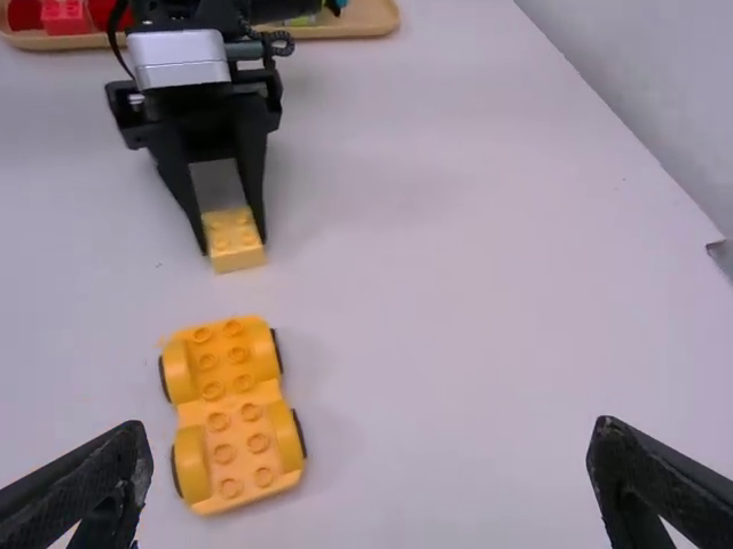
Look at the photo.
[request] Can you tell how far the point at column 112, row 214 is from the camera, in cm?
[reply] 30.4 cm
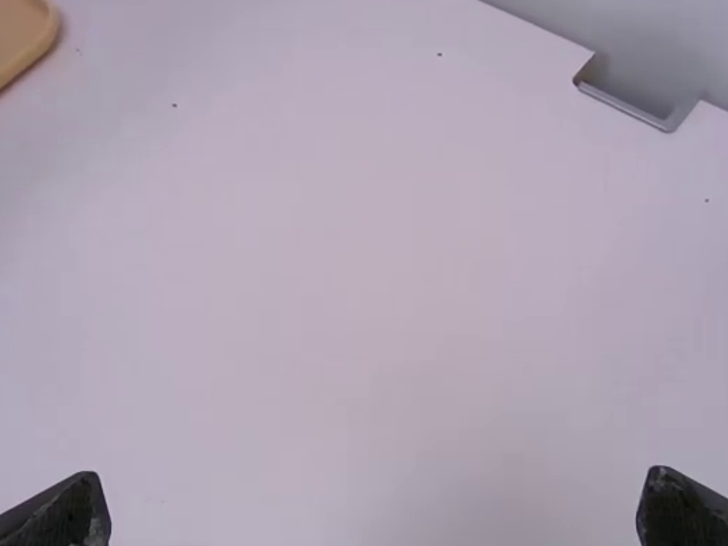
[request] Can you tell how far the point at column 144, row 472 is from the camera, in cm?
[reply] 25.9 cm
